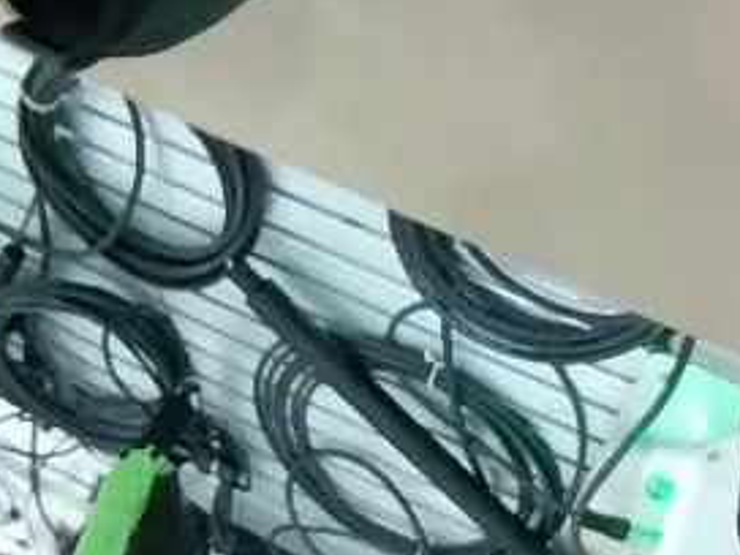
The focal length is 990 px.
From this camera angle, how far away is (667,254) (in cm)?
32.0

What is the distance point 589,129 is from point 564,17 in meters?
0.038

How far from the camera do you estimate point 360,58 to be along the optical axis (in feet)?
1.136

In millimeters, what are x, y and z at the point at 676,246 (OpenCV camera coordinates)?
(101, -10, 317)

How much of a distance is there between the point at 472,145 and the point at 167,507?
23.2cm

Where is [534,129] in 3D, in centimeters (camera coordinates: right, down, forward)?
(5.4, -4.9, 32.2)

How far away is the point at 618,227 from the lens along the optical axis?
325 mm

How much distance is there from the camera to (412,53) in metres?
0.332

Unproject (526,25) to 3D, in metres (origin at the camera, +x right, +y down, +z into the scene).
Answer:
(0.049, -0.079, 0.301)

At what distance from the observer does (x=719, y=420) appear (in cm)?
50.6

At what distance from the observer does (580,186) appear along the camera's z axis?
0.324 m

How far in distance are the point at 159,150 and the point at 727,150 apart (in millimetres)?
360

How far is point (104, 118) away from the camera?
1.839 ft

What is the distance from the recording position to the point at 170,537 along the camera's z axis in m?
0.130

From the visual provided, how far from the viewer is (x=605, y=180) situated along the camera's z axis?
31.8 cm
